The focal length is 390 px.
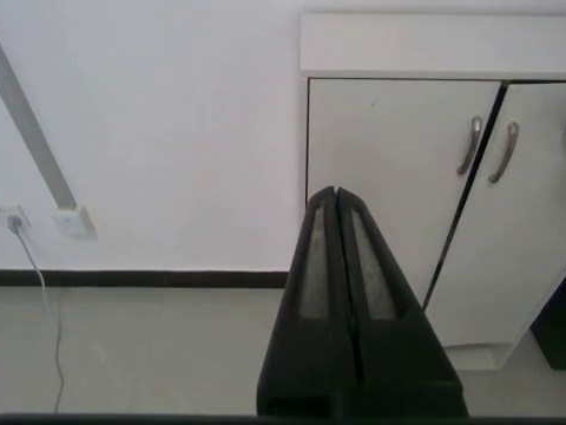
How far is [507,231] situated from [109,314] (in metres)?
1.01

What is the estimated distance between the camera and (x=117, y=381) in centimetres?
96.1

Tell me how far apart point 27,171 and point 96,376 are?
0.52 meters

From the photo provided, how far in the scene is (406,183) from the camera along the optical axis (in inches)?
21.67

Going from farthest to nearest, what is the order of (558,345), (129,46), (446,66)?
(558,345) → (129,46) → (446,66)

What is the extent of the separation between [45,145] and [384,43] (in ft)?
2.39

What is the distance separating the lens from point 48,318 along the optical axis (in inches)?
43.31

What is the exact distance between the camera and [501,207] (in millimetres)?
584

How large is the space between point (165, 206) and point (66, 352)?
47.5 cm

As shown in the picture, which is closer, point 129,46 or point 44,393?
point 129,46

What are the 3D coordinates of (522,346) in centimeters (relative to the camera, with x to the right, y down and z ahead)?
(63.7, 35.5, 97.8)

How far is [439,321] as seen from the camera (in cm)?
79.8

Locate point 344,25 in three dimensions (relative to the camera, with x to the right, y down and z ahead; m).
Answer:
(0.095, -0.285, 0.585)

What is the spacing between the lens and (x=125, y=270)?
1.12 metres

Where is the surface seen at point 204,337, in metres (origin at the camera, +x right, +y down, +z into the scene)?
(-0.207, 0.332, 1.039)

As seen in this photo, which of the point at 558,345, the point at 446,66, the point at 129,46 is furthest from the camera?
the point at 558,345

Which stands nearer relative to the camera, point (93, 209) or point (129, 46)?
point (129, 46)

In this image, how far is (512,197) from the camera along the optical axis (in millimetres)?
571

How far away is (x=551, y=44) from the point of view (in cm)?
52.2

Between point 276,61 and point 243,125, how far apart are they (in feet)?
0.49

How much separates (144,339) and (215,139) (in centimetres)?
58.0

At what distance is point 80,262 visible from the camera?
1.11 meters
